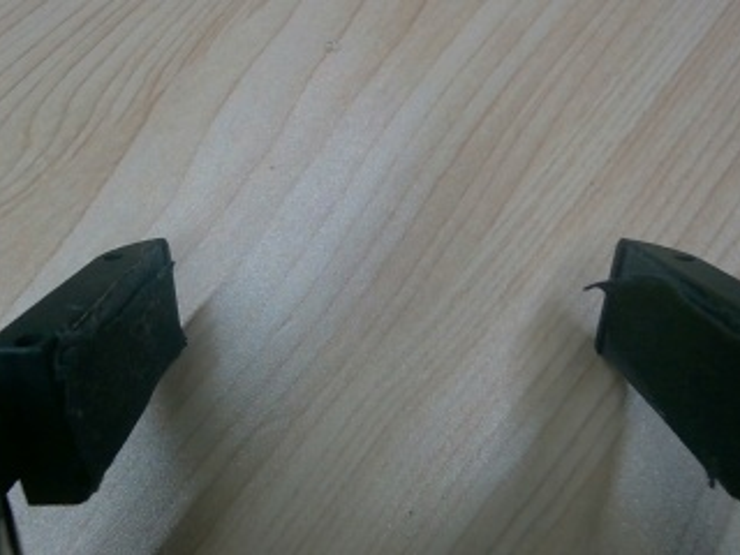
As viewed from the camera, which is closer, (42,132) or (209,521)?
(209,521)

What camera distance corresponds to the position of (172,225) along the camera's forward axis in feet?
0.356

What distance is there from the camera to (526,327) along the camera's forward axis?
3.98 inches

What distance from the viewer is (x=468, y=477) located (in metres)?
0.089

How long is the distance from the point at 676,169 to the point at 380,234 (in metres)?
0.071

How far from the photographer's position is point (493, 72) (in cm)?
12.9

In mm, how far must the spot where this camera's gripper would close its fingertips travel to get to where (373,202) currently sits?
13

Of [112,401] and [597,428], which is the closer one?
[112,401]

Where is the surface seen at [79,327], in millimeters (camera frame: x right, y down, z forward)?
(-37, 6, 62)

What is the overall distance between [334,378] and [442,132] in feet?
0.210

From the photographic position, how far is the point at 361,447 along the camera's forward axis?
0.298 feet

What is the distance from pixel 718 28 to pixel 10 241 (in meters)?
0.186

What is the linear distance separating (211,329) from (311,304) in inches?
0.80

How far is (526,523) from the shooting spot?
0.285ft

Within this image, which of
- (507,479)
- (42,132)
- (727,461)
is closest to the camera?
(727,461)

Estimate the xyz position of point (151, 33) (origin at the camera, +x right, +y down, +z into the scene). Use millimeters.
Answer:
(-59, -65, 132)

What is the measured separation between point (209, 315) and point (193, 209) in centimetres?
2.6

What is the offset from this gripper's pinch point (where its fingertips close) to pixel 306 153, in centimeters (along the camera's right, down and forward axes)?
(-1.6, -2.4, 0.9)

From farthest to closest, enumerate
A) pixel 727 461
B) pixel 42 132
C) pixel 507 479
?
1. pixel 42 132
2. pixel 507 479
3. pixel 727 461

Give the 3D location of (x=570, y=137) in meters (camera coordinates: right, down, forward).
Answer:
(0.048, -0.033, 0.121)

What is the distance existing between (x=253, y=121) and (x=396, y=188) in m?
0.039

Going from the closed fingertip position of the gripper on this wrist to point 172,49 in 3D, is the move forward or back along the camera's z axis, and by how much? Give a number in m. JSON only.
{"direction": "forward", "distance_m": 0.022}

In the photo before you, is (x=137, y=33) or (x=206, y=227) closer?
(x=206, y=227)

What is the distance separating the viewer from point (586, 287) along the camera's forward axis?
105 millimetres

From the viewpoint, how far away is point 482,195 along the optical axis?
0.372 ft

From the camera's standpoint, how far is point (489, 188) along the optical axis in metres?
0.114

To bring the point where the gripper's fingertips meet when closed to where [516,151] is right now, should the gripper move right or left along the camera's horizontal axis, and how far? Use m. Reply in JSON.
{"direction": "right", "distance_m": 0.033}
